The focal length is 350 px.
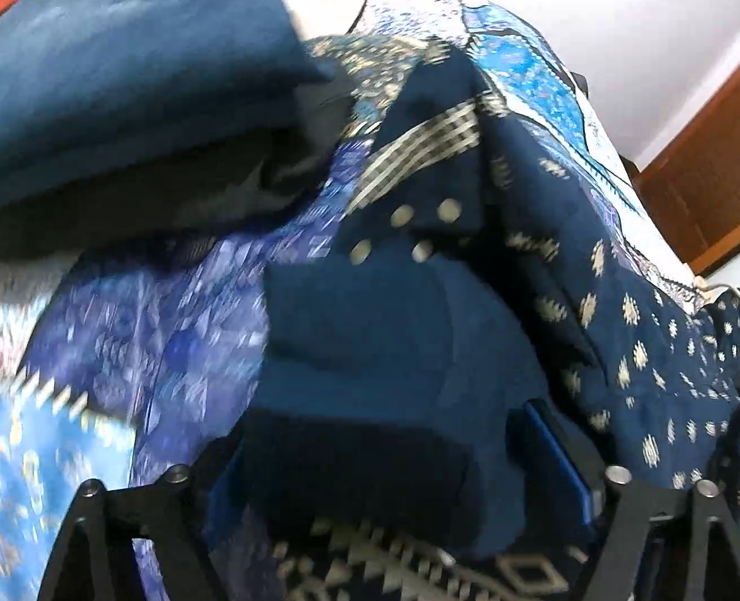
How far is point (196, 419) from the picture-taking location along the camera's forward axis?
0.389 ft

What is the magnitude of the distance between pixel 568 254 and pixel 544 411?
0.163 ft

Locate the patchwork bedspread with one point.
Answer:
(87, 455)

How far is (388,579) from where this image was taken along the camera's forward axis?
0.08 meters

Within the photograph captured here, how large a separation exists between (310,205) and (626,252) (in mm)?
224

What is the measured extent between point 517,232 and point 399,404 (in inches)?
2.46

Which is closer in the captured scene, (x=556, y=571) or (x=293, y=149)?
(x=556, y=571)

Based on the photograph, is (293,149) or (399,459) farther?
(293,149)

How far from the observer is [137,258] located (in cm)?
16.4

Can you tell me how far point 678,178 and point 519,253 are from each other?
7.054ft

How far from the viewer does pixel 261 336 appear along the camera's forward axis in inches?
5.22

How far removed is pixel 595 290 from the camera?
0.10m

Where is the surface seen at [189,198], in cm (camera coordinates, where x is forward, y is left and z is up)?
(14.1, 8.5, 4.8)

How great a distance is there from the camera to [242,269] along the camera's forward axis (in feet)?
0.49

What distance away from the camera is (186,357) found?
129 millimetres

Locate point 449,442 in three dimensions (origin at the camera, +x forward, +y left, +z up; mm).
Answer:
(85, -21, -38)

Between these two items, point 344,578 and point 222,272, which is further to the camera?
point 222,272

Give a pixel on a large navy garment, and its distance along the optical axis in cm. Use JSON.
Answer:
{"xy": [612, 308], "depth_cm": 10.3}

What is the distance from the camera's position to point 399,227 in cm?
11.4
